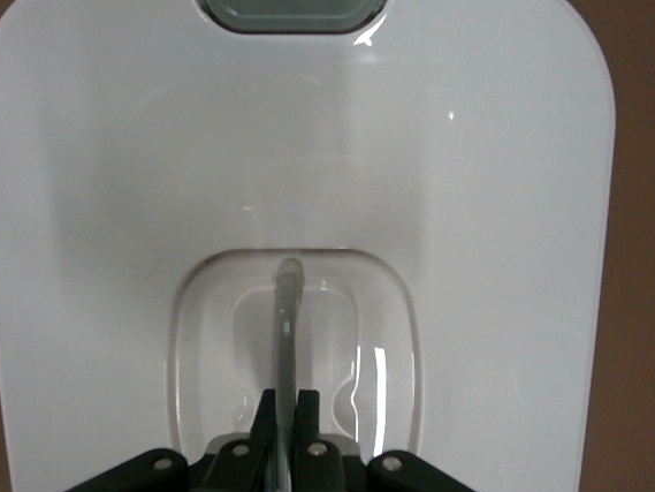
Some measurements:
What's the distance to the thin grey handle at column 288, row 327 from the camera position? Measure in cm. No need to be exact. 16 centimetres, roughly.
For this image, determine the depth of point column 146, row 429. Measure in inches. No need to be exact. About 7 inches from the camera.
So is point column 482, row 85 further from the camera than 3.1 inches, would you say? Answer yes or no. Yes
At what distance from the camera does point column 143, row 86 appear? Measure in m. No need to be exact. That's 0.15 metres.
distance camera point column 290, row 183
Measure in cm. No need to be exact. The depth is 16 centimetres.
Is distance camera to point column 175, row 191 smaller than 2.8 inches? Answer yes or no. No
